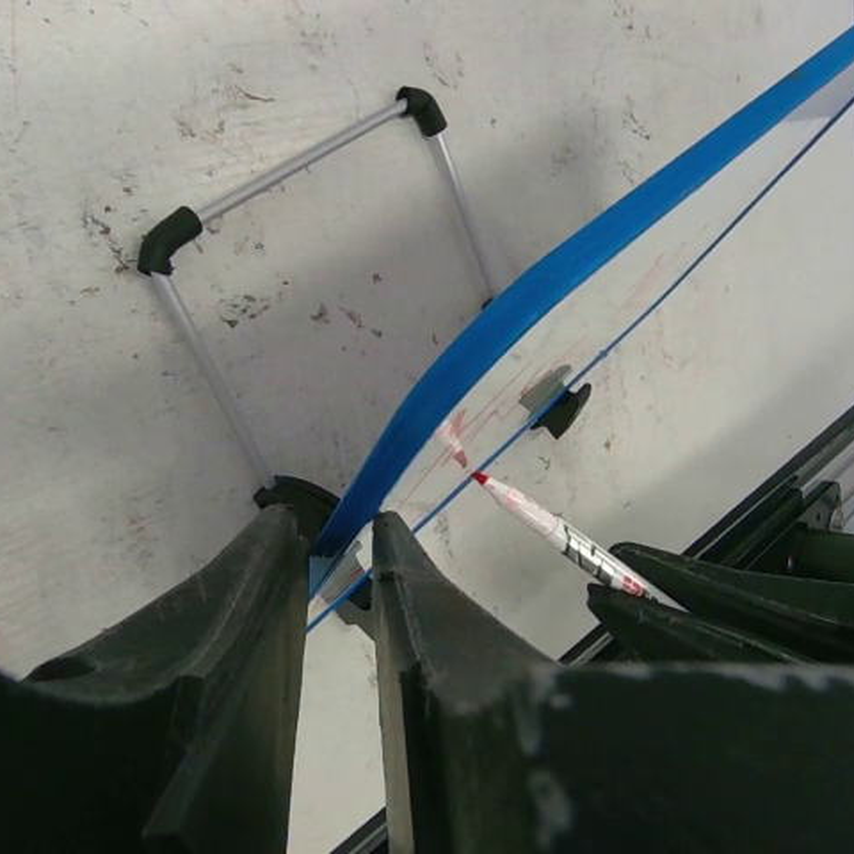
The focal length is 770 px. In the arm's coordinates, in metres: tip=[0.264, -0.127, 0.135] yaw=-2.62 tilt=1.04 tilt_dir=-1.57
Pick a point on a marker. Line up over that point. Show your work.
Marker: pixel (577, 547)
Going straight down, the gripper lands at: (89, 474)
Offset right in the image ≈ 0.138 m
Offset up in the image ≈ -0.026 m
Image right, in the arm's axes = (cos(yaw), sin(yaw)) = (cos(-2.62), sin(-2.62)) = (-0.867, -0.498)
Image up, in the arm's axes = (-sin(yaw), cos(yaw)) = (0.498, -0.867)
Move = offset right · image right + offset up · image up = 0.138 · (-0.867, -0.498) + (-0.026) · (0.498, -0.867) = (-0.133, -0.046) m
Target = tip + move = (0.264, -0.127) + (-0.133, -0.046) = (0.131, -0.173) m
Distance to move = √((-0.133)² + (-0.046)²) = 0.141 m
Already lined up (within 0.02 m)? 0.141 ≥ 0.02, so no
